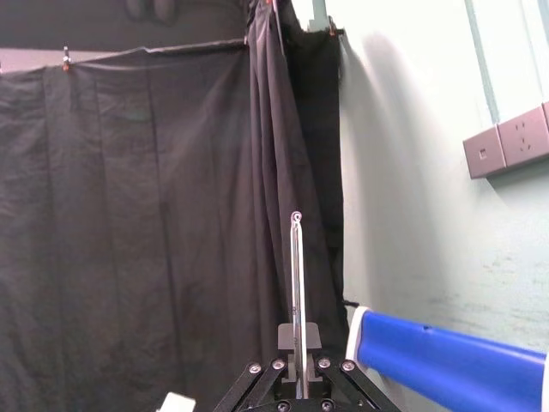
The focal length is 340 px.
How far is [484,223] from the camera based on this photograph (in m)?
0.729

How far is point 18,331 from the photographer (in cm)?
108.7

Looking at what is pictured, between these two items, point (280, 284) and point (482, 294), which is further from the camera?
point (280, 284)

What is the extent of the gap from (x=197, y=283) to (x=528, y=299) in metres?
0.900

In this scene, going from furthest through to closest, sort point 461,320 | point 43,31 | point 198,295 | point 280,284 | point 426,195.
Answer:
point 43,31, point 198,295, point 280,284, point 426,195, point 461,320

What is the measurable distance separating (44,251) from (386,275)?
1.149 meters

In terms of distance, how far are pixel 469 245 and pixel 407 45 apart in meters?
0.560

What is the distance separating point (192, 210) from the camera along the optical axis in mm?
1168

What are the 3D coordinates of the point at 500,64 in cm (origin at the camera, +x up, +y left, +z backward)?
(29.2, -44.3, -66.5)

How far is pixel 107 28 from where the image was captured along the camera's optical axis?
2.636 metres

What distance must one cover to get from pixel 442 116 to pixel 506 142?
224 mm

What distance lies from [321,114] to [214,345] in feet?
2.930

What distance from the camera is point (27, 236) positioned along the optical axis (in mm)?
1135

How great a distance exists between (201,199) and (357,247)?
60.6cm

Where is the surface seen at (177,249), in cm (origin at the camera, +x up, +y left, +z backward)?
(-12.8, 33.9, -114.7)

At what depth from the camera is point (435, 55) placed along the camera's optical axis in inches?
32.70

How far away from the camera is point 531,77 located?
0.610 m

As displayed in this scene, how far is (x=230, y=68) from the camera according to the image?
1.258 m

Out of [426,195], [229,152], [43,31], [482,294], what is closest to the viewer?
[482,294]

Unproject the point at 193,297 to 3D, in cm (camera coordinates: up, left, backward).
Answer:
(-28.6, 28.1, -112.5)

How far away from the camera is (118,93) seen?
1213 millimetres

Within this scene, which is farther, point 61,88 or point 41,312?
point 61,88

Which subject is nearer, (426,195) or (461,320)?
(461,320)
